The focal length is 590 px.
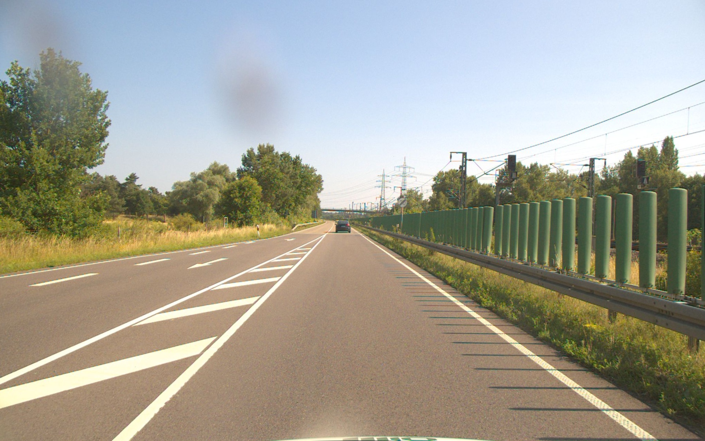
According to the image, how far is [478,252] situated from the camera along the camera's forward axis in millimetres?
16483

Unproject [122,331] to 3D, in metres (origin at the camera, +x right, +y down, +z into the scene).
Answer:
(-3.13, 1.45, 7.87)

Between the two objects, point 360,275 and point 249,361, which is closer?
point 249,361

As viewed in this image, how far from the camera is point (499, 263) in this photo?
546 inches

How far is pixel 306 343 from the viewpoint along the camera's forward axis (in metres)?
7.36

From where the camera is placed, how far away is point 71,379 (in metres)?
5.60

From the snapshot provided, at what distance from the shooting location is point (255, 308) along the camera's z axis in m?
10.2

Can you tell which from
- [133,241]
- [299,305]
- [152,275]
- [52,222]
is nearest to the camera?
[299,305]

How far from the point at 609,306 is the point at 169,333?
19.6ft

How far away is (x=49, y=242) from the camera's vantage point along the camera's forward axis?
23.0 metres

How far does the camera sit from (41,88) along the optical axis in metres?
22.5

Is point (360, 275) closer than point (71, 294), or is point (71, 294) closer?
point (71, 294)

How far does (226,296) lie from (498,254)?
23.0 ft

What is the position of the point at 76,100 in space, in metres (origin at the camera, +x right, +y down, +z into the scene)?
(-11.31, -4.44, 23.84)

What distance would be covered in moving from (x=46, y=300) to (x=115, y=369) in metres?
5.95

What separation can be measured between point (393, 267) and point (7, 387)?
47.5 feet

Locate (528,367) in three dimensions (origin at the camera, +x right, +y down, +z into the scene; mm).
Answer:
(1829, 1544, 6380)

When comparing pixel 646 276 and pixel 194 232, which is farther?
pixel 194 232

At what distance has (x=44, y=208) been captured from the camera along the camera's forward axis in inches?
917

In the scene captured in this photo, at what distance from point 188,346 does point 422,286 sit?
7606 mm

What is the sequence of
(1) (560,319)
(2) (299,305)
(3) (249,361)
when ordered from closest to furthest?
(3) (249,361), (1) (560,319), (2) (299,305)

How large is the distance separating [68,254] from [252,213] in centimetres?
3676

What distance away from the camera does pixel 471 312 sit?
32.7ft
